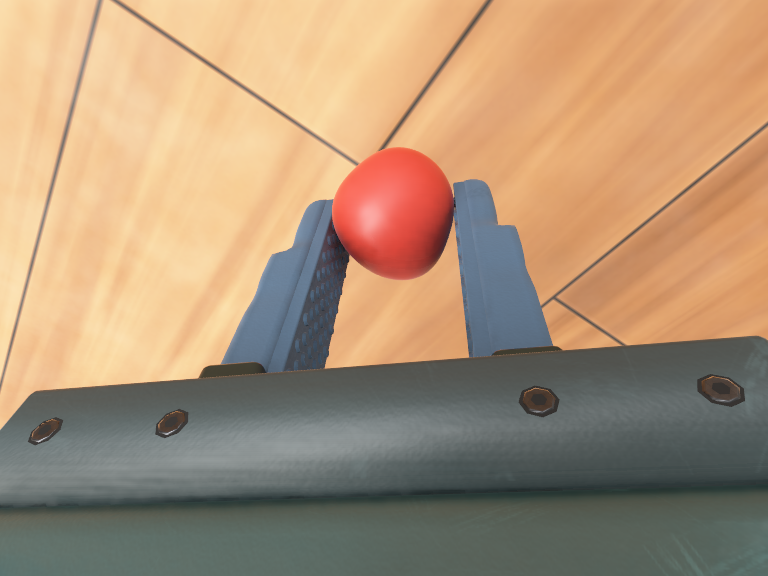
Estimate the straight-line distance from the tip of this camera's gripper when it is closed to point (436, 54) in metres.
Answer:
0.091

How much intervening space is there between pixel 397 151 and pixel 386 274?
3.3 cm

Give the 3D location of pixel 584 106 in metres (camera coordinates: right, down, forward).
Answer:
(0.088, -0.080, 0.206)

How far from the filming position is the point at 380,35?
0.639ft

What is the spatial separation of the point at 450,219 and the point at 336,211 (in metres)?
0.032

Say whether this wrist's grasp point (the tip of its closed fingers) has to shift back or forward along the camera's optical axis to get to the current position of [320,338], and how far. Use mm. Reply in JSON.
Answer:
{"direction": "back", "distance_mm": 37}

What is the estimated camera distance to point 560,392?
0.194ft

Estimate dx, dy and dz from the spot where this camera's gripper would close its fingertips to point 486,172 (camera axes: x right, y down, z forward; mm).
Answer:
(45, -34, 77)

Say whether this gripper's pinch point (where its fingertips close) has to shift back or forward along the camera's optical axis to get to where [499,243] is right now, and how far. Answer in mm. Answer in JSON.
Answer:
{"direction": "back", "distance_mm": 41}

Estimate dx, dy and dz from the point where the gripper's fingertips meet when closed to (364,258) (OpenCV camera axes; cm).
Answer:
(-1.0, 1.5, -2.5)

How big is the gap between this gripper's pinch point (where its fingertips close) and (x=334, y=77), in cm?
9.3

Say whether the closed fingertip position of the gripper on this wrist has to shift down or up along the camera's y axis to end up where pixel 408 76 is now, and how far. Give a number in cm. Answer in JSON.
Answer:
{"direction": "up", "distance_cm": 6.9}

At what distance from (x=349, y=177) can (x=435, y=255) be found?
3.2 cm

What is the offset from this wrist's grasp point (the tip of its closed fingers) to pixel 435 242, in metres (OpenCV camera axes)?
(0.009, 0.010, -0.024)

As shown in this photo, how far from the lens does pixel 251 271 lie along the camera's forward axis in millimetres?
275

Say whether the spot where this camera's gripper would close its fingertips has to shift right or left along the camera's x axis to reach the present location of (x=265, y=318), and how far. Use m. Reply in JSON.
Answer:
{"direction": "left", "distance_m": 0.031}

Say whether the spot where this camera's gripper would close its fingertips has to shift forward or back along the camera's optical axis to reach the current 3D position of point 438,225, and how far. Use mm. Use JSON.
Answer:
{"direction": "back", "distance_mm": 25}

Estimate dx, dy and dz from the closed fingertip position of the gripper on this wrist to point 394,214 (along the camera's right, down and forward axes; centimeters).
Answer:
(-0.2, 0.4, -3.1)

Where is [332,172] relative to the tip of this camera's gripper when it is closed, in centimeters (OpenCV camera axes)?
(-3.1, -3.5, 8.2)

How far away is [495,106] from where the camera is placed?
0.209 m
